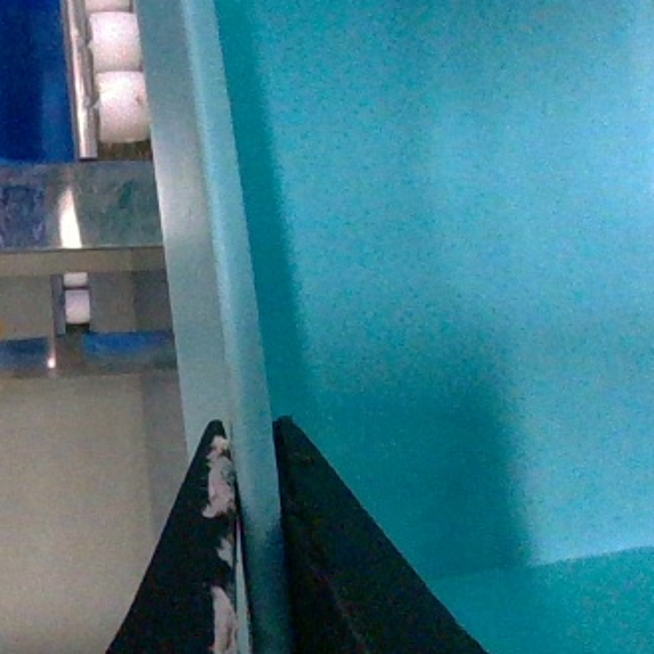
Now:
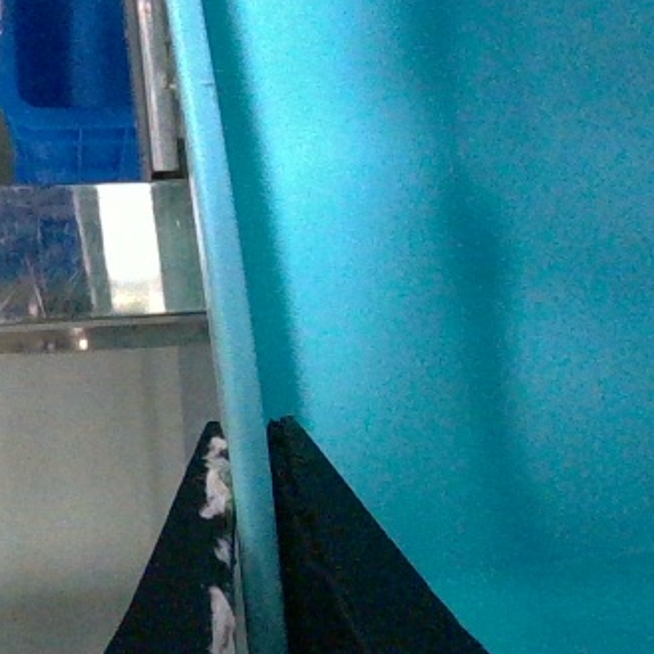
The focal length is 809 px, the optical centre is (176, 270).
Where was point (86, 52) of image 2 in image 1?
[55, 128]
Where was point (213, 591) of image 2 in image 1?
on the gripper
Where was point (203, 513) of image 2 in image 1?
on the gripper
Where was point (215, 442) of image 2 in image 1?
on the gripper
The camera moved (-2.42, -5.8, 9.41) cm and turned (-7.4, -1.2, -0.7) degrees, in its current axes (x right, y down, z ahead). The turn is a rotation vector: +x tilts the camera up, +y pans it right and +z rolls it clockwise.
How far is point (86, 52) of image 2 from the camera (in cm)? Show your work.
In image 1: (55, 128)
Lens distortion: small
Corrected for the turn = (55, 128) rotated by (7.4, 1.2, 0.7) degrees = (71, 16)
Disparity in y = 16 − 52 = -36 px
Pixels from centre = 16 − 270 = -254 px
Depth = (focal length × move down − pixels from centre × move ahead) / disparity = (809 × (-5.8) − (-254) × 9.41) / (-36) = (-4692.2 − (-2390.14)) / (-36) = -2302.06 / (-36) = 63.9 cm
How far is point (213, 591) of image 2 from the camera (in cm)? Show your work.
In image 1: it moves with the camera, so can't triangulate
Estimated depth ≈ 6.9 cm
